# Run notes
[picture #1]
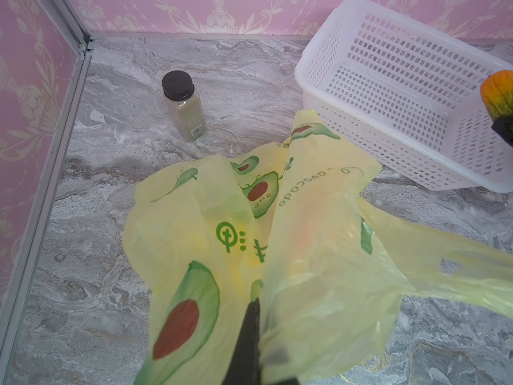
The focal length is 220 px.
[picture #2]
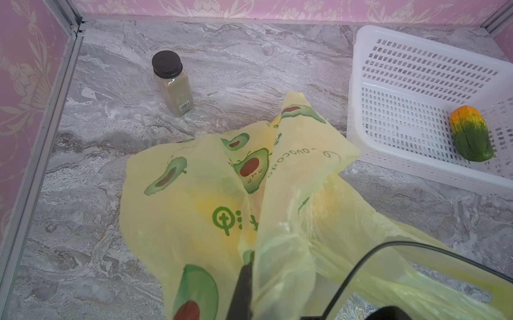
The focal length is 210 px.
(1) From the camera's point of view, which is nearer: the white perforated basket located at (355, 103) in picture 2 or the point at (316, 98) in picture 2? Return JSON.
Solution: {"value": "white perforated basket located at (355, 103) in picture 2"}
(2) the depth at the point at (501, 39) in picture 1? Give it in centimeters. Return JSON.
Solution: {"value_cm": 56.7}
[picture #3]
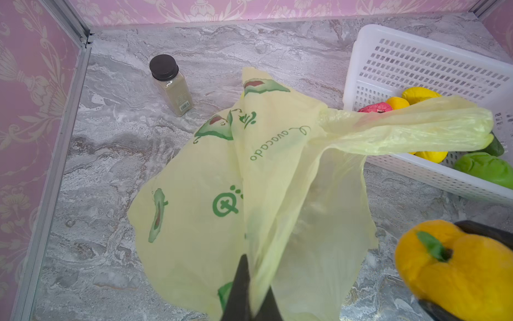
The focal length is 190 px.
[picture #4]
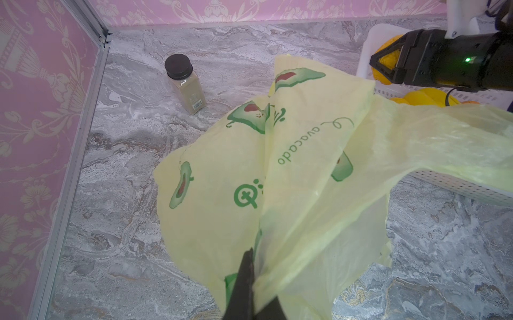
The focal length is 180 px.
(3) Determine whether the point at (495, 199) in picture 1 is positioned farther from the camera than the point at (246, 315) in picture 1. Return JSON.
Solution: {"value": true}
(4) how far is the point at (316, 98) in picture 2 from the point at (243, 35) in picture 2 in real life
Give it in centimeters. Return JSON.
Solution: {"value_cm": 23.3}
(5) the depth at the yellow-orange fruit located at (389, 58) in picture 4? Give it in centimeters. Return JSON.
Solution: {"value_cm": 31.0}
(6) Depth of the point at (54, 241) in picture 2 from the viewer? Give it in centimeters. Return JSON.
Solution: {"value_cm": 30.1}
